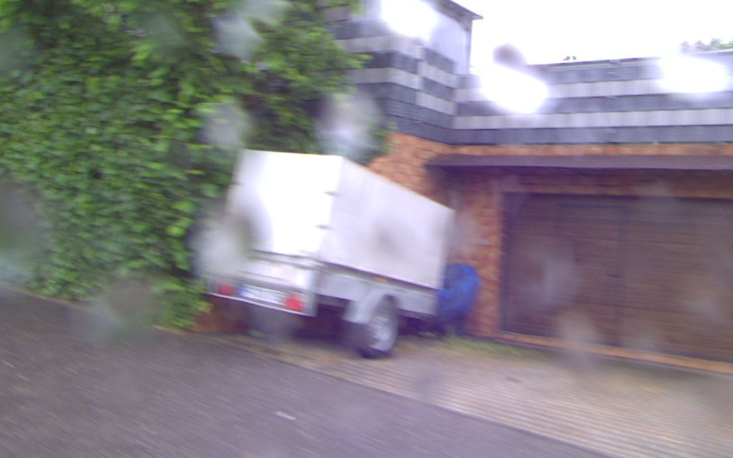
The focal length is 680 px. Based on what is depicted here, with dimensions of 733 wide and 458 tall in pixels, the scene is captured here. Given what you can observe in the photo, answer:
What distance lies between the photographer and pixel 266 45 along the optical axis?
25.9ft

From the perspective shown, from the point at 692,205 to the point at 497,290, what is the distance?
9.75 ft

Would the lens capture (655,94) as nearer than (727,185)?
No

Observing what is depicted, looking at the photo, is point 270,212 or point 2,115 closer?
point 270,212

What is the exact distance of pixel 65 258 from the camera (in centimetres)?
707

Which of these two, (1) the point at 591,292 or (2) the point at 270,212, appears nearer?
(2) the point at 270,212

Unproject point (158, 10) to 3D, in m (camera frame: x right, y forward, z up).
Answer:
(-1.70, 5.95, 1.75)

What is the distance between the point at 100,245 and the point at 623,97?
21.4 ft

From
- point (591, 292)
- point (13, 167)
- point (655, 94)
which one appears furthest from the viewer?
point (591, 292)

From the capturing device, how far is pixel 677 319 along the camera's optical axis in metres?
8.38

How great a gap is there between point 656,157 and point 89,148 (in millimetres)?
6352

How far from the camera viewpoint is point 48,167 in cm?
698

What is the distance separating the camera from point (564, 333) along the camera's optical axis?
30.7 feet

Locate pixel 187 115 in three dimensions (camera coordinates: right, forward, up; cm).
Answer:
(-156, 634, 98)

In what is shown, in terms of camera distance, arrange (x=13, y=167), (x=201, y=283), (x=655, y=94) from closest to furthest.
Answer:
(x=201, y=283), (x=13, y=167), (x=655, y=94)

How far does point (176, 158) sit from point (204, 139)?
405mm

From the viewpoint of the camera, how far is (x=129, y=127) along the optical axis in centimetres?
630

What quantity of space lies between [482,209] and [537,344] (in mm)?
2050

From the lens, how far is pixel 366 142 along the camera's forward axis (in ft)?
29.7

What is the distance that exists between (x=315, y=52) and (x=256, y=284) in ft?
9.57

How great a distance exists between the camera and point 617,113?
28.5ft

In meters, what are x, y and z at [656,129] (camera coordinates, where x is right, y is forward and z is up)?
(4.02, 8.97, 1.33)

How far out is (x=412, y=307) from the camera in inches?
275
